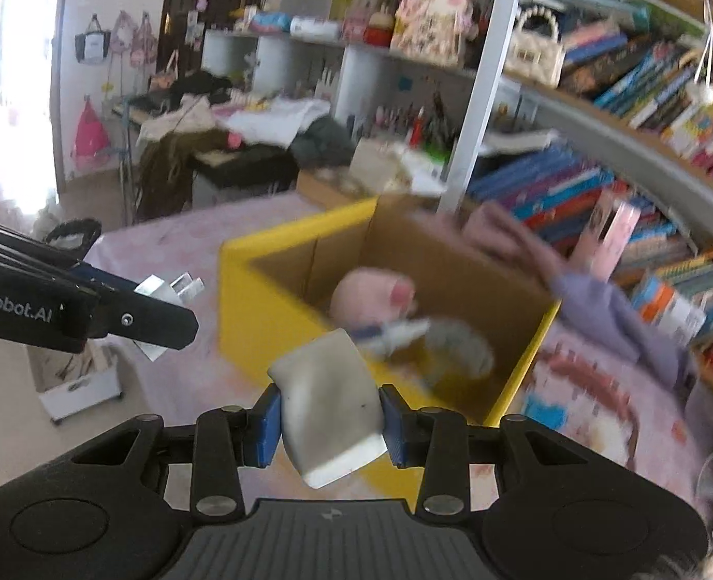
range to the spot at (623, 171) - 0.67 meters.
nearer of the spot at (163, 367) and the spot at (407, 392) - The spot at (407, 392).
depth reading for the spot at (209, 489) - 0.06 meters.
